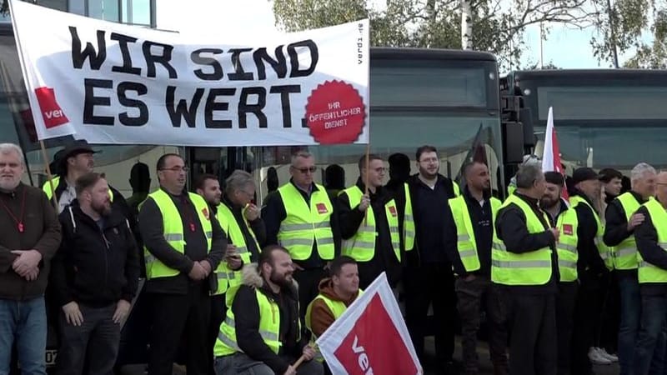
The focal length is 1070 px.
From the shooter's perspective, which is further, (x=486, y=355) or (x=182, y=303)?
(x=486, y=355)

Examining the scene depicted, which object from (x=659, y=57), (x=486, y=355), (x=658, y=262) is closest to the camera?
(x=658, y=262)

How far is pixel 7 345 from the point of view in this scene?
6.90m

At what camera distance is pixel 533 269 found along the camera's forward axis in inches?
326

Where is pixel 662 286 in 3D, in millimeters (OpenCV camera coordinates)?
(2655, 797, 8648)

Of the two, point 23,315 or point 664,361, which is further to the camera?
point 664,361

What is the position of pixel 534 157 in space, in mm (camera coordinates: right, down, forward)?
(1958, -288, 10422)

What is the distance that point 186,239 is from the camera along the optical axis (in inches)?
312

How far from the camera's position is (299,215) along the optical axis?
872cm

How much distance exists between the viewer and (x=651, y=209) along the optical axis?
8703 mm

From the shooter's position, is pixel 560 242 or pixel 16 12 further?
pixel 560 242

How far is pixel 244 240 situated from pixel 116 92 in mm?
1534

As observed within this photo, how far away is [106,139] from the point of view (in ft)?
25.6

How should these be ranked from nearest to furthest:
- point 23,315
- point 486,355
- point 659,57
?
point 23,315 < point 486,355 < point 659,57

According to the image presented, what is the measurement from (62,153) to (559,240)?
399 cm

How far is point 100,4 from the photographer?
30625mm

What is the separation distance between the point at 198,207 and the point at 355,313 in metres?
1.70

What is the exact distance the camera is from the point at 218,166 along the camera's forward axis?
9031 millimetres

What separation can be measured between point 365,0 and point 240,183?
25.5 metres

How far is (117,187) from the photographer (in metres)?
8.30

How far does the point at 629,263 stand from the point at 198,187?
3.68m

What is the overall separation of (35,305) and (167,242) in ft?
3.81

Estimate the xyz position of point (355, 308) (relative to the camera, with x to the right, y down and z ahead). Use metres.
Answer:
(0.15, 0.80, 7.05)
